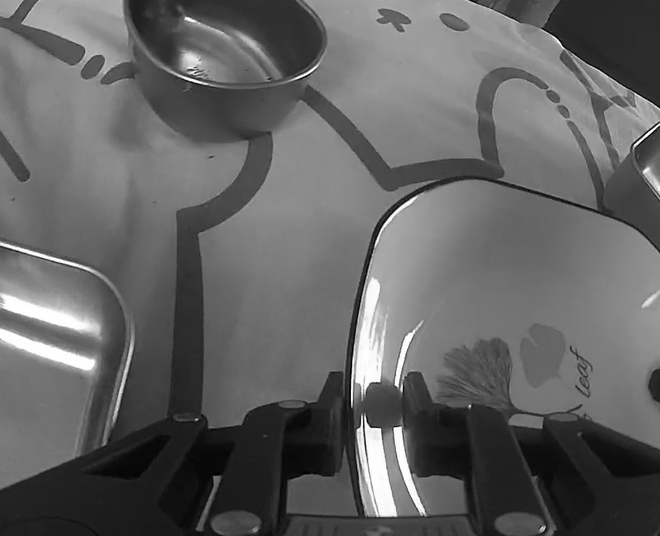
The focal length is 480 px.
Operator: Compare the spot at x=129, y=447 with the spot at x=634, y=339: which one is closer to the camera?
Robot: spot at x=129, y=447
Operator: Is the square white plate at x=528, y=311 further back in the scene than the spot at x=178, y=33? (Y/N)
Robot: N
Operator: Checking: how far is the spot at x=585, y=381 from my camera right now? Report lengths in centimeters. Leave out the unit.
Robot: 17.8
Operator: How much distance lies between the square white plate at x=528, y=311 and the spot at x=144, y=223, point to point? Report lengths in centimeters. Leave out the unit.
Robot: 15.9
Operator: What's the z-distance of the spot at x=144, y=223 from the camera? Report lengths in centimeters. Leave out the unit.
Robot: 18.5
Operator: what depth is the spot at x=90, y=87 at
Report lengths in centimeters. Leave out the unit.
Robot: 20.6
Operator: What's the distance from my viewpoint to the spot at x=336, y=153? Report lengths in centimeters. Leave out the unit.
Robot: 23.1
